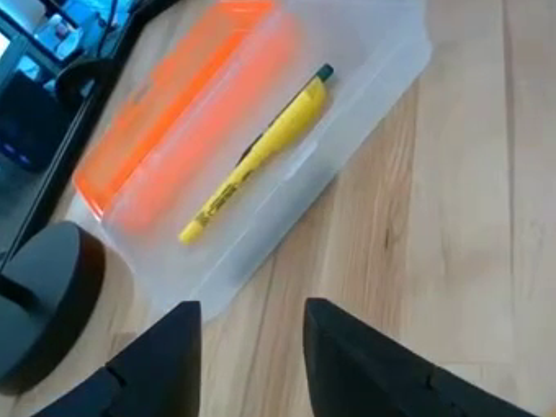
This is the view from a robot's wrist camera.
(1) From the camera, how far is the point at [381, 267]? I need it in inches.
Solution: 10.0 in.
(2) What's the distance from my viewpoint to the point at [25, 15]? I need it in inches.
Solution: 136.1 in.
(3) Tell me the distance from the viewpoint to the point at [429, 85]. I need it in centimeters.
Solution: 30.7 cm.
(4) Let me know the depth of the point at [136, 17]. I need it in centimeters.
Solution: 71.0 cm.
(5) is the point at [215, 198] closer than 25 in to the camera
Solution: Yes.
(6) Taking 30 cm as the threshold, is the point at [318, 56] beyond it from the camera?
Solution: Yes.
